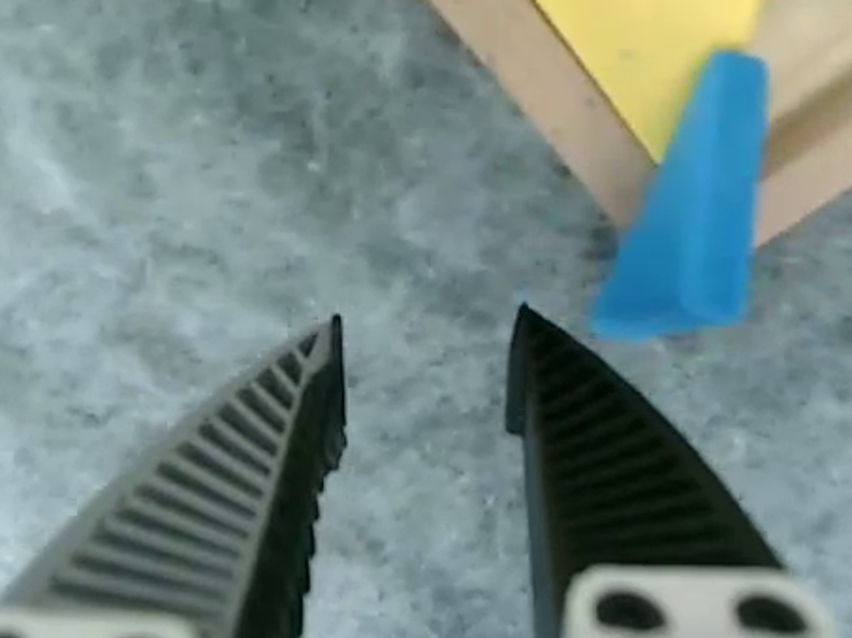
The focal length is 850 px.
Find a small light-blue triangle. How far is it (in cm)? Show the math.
Pixel: (704, 294)
Endpoints: (650, 184), (753, 228)
Size in the image = √((753 - 650)² + (228 - 184)²) = 112 px
Real size ≈ 1.4 cm
Distance from the camera = focal length × real size / size in the image = 850 × 1.4 / 112 = 10.6 cm
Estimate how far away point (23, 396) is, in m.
0.15
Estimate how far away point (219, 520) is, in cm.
8.7
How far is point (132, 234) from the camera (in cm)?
12.8
